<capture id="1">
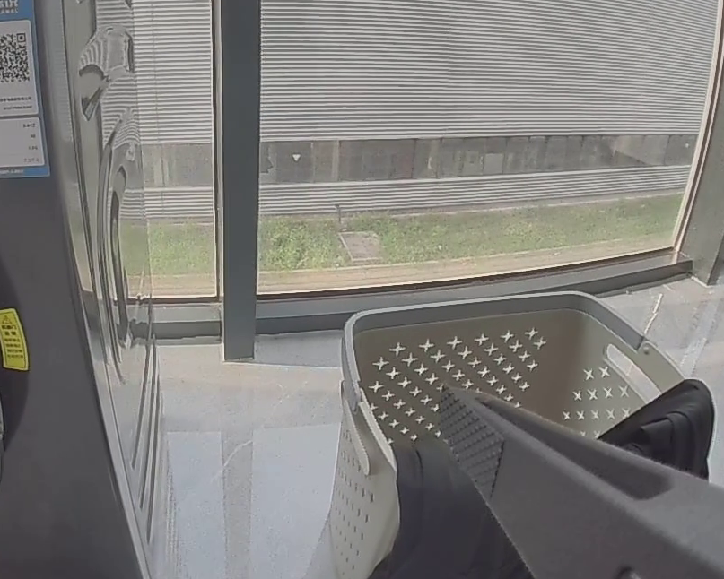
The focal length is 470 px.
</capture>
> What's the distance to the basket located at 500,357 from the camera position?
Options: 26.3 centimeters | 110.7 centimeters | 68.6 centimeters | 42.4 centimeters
68.6 centimeters
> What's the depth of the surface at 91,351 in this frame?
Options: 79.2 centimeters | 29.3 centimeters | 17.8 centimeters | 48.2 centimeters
29.3 centimeters
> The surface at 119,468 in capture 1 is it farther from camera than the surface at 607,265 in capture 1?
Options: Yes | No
No
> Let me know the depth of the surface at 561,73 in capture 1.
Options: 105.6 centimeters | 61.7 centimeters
105.6 centimeters
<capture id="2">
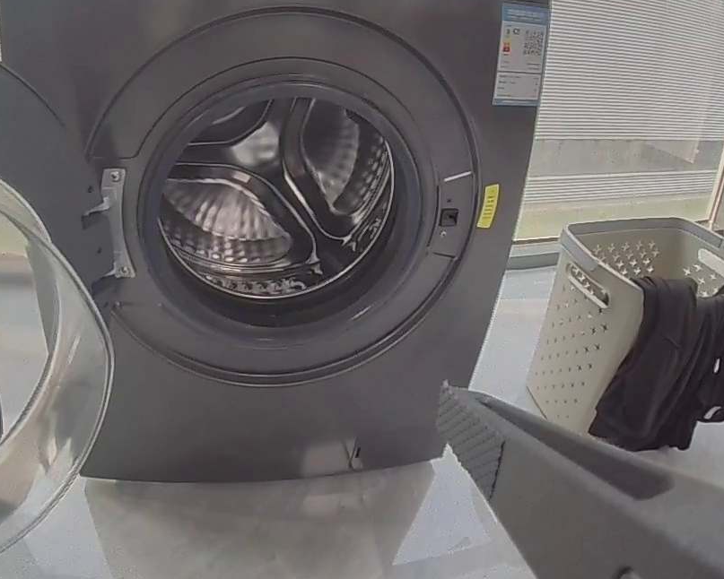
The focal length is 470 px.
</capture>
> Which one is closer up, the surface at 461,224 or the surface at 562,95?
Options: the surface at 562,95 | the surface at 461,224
the surface at 461,224
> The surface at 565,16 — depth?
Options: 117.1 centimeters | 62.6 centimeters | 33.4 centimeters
117.1 centimeters
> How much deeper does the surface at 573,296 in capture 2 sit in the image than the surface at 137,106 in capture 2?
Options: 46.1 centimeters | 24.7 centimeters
46.1 centimeters
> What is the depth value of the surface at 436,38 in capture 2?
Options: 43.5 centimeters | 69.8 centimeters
43.5 centimeters
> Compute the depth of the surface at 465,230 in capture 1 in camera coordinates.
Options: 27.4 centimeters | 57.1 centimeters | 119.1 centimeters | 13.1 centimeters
119.1 centimeters
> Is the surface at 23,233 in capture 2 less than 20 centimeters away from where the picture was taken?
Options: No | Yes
No
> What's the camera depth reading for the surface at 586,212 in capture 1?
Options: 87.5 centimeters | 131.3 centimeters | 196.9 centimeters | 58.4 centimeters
131.3 centimeters
